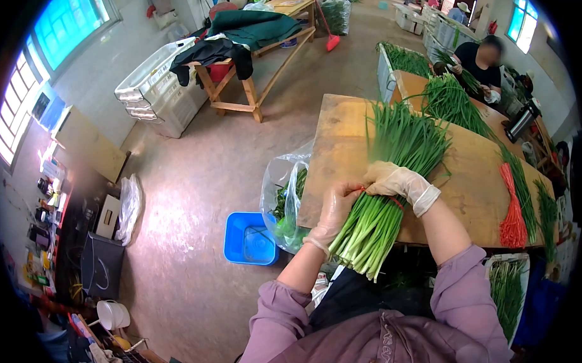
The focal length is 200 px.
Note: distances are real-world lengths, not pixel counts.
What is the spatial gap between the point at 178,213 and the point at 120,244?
64.0 cm

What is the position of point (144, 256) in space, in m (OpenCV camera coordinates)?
(-0.996, 0.520, 0.971)

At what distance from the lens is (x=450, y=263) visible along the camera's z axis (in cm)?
20.6

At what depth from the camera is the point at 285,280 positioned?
1.043 ft

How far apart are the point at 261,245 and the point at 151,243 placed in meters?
0.793

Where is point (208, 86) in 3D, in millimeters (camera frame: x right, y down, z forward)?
(-576, -663, 1151)

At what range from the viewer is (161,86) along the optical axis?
0.977m

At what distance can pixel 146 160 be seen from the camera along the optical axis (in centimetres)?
134.1

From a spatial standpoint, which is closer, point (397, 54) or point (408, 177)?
point (408, 177)

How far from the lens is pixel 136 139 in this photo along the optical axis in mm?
1447

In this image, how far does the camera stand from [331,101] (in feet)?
1.943

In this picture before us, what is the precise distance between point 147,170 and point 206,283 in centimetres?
104.5

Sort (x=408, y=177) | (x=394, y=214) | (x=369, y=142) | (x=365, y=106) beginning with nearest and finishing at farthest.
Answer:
1. (x=408, y=177)
2. (x=394, y=214)
3. (x=369, y=142)
4. (x=365, y=106)

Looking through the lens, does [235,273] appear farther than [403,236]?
Yes

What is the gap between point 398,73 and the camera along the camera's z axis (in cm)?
82.7

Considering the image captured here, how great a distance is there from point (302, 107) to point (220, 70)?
2.830 ft

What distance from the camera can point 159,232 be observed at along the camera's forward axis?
1.036 metres

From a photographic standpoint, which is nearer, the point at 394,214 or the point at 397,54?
the point at 394,214

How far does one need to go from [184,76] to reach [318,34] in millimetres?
1989

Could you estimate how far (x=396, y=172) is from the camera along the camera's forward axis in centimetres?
29.9

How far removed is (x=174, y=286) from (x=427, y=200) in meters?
1.263

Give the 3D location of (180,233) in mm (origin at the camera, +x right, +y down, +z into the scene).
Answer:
(-680, 325, 1032)

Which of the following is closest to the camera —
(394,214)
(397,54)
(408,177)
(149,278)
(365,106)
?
(408,177)
